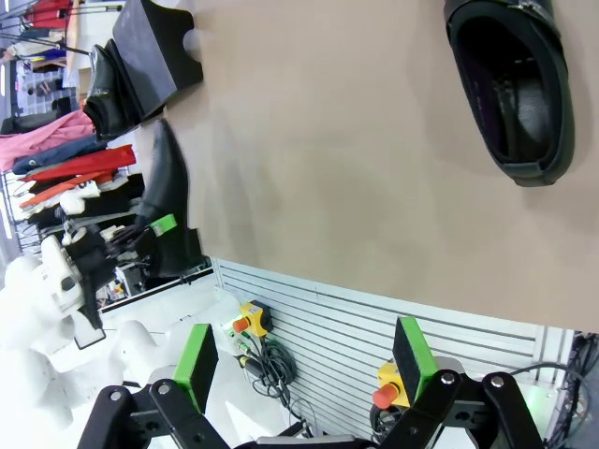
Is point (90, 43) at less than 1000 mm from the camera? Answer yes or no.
No

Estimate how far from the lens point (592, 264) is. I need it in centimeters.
22.2 cm

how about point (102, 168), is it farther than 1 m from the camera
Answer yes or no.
Yes

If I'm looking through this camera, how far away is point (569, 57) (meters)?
0.189 m

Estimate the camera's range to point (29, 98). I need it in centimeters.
554.9 cm

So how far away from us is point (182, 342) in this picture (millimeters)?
920 mm

